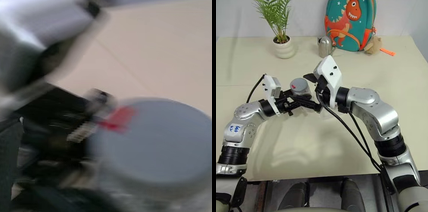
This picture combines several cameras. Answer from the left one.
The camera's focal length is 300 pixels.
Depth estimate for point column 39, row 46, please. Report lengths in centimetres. 12.1 centimetres
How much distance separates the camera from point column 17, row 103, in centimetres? 15.7 centimetres
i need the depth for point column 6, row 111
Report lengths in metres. 0.155 metres
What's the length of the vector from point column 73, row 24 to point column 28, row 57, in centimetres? 2.5 centimetres
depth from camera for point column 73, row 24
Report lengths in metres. 0.131 metres
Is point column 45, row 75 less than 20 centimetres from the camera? yes
